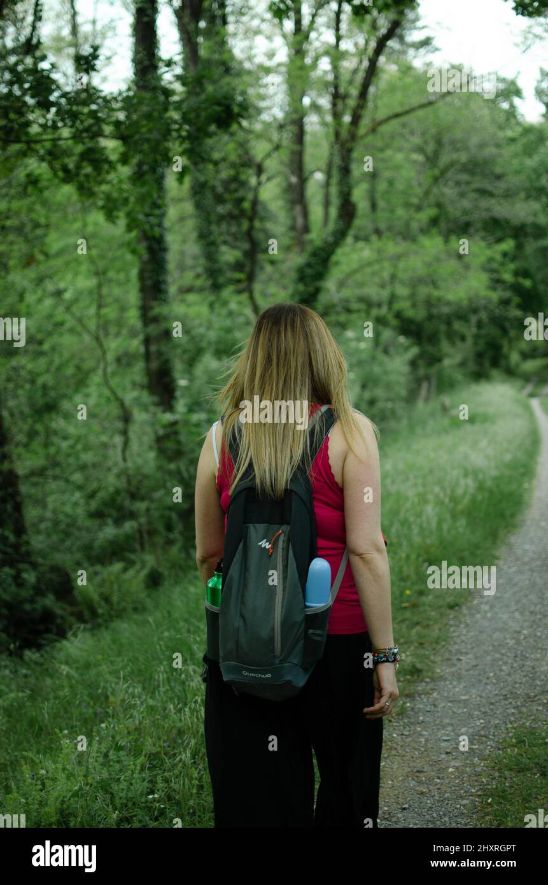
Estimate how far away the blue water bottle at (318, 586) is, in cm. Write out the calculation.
Edge pixels: (319, 557), (317, 608)
True span ~ 15.8 cm
Apparent span = sqrt((319 - 317)**2 + (608 - 557)**2) = 51 px
Focal length ~ 690 px
Depth = focal length * true span / apparent span = 690 * 15.8 / 51 = 213.8 cm
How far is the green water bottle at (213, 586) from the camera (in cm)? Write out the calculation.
Edge pixels: (219, 561), (217, 607)
True span ~ 15.8 cm
Apparent span = sqrt((219 - 217)**2 + (607 - 561)**2) = 46 px
Depth = focal length * true span / apparent span = 690 * 15.8 / 46 = 237.0 cm
